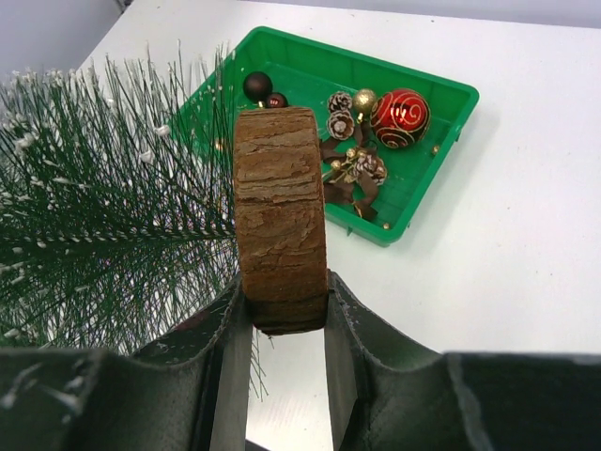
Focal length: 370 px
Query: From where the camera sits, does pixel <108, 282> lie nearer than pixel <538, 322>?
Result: yep
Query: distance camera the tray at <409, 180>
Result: Close to 49.1 cm.
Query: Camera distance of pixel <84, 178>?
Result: The depth is 14.0 cm.
